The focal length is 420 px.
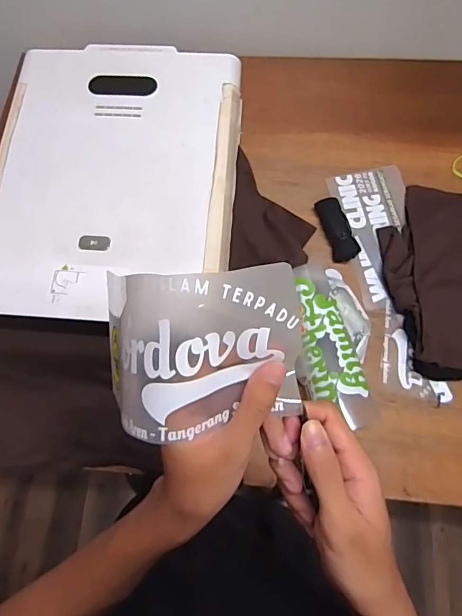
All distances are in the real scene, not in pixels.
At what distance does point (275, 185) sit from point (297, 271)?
0.21 m

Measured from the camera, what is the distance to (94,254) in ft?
2.09

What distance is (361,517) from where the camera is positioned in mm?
279

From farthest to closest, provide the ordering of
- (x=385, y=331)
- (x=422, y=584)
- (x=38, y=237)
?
(x=422, y=584) → (x=385, y=331) → (x=38, y=237)

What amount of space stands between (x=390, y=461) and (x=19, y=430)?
628mm

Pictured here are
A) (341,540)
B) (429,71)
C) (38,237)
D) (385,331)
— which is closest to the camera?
(341,540)

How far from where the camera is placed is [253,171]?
0.85 meters

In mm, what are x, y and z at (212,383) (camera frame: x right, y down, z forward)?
(-12, 47, 275)

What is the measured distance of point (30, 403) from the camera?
73.4cm

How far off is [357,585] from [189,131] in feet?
2.11

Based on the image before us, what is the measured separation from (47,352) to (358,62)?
38.29 inches

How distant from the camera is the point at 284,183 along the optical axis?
856mm

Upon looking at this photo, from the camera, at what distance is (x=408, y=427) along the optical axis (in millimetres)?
760

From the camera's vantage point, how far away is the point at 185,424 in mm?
274

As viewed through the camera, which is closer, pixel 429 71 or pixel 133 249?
pixel 133 249

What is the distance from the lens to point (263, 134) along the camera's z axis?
2.925ft

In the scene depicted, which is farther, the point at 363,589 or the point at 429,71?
the point at 429,71

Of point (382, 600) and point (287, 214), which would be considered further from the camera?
point (287, 214)

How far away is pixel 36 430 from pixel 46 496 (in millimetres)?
871

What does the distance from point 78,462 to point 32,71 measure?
2.262 feet

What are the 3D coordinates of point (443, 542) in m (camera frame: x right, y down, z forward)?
(0.660, 0.723, 1.446)

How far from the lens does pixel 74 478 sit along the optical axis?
4.807ft

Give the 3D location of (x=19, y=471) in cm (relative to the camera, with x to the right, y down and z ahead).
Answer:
(-70.8, 54.3, 143.9)
